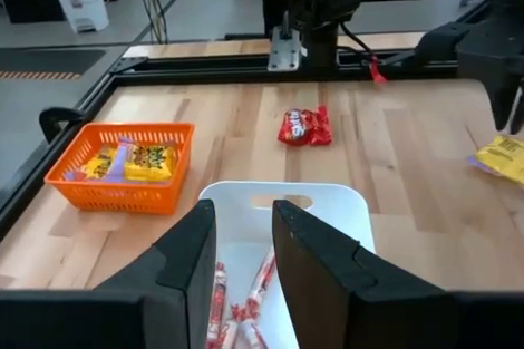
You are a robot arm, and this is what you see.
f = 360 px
Prompt: Would pushing the yellow packet at (510, 158) to the left, as seen from the camera, move it toward the shiny red packet at (306, 124)?
Response: Yes

Prompt: Counting sideways only, which of the shiny red packet at (306, 124) or the yellow packet at (510, 158) sits farther from the left side of the frame?
Response: The yellow packet

